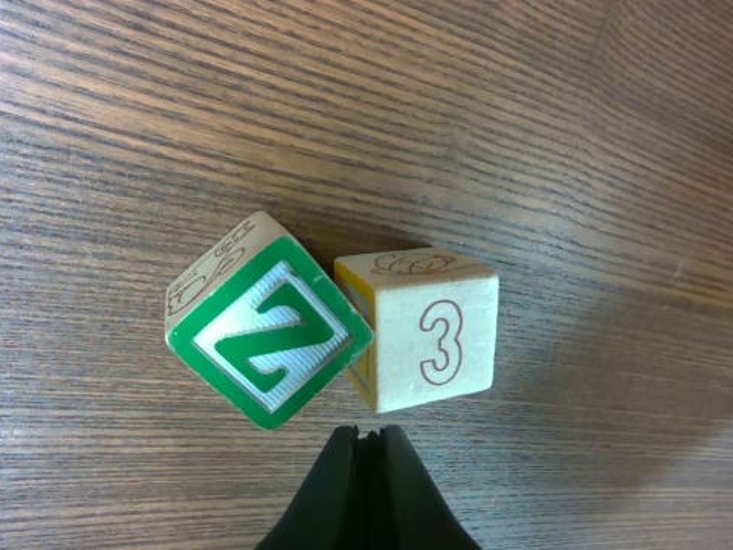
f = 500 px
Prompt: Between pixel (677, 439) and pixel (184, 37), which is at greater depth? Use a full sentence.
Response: Of pixel (677, 439) and pixel (184, 37), the one sitting further away is pixel (677, 439).

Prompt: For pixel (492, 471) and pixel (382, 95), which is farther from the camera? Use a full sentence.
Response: Of pixel (492, 471) and pixel (382, 95), the more distant from the viewpoint is pixel (492, 471).

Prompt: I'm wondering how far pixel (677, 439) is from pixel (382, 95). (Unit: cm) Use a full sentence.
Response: A straight line from pixel (382, 95) to pixel (677, 439) would be 18.2 centimetres long.

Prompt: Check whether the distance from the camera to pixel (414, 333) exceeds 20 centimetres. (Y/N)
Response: N.

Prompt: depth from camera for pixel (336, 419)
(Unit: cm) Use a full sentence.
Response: Pixel (336, 419) is at a depth of 14.0 centimetres.

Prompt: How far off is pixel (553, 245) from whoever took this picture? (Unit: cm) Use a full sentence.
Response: Pixel (553, 245) appears at a camera distance of 15.1 centimetres.

